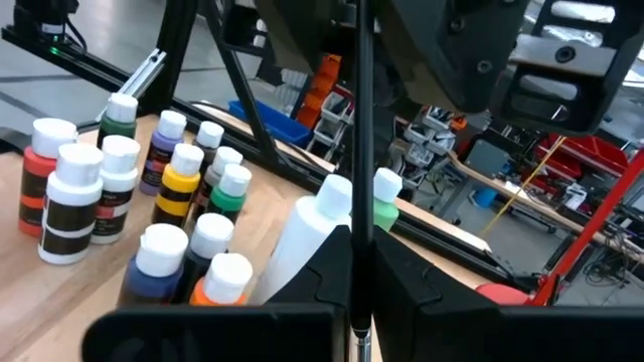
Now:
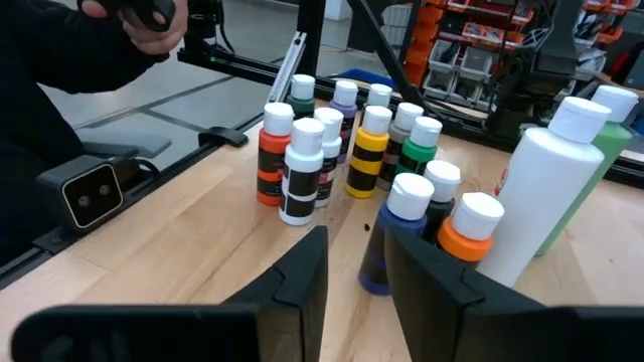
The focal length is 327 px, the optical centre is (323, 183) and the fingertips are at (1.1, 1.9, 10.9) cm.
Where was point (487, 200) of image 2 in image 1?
[238, 264]
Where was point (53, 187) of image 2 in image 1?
out of view
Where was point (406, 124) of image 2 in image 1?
[221, 169]
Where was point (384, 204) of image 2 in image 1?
[134, 259]
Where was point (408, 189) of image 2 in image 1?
[153, 245]
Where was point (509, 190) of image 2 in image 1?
[279, 250]
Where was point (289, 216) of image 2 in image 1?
[47, 252]
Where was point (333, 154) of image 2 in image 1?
[123, 188]
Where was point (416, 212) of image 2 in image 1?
[165, 269]
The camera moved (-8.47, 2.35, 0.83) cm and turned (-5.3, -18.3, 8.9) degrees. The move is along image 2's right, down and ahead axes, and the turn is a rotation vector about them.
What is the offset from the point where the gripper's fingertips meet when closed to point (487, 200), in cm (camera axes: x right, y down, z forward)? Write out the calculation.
Same point in image 1: (238, 264)
Lens distortion: small
With the camera's turn undone = (238, 264) rotated by (5.3, 18.3, -8.9) degrees = (355, 234)
Shift in x = 355 − 487 = -132 px
Pixels from centre = 355 − 323 = 32 px
Depth = (focal length × move right − pixels from centre × move ahead) ÷ shift = (327 × (-8.47) − 32 × 0.83) ÷ (-132) = (-2769.69 − 26.56) ÷ (-132) = -2796.25 ÷ (-132) = 21.2 cm
Right of the camera = (x − centre x) × depth ÷ focal length = (487 − 323) × 21.2 ÷ 327 = 10.6 cm
Down from the camera = (y − centre y) × depth ÷ focal length = (200 − 183) × 21.2 ÷ 327 = 1.1 cm
From the fingertips = (right, down, depth) − fingertips = (10.6, 1.1, 21.2) − (1.1, 1.9, 10.9) = (9.5, -0.8, 10.3) cm
Between the fingers? no
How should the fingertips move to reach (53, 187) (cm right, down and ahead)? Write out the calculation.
Same point in image 1: out of view, so can't triangulate
Depth by eye ≈ 23.3 cm
Right of the camera ≈ -19.5 cm
Down from the camera ≈ 0.3 cm
From the fingertips = (right, down, depth) − fingertips = (-19.5, 0.3, 23.3) − (1.1, 1.9, 10.9) = (-20.6, -1.6, 12.4) cm
Between the fingers? no
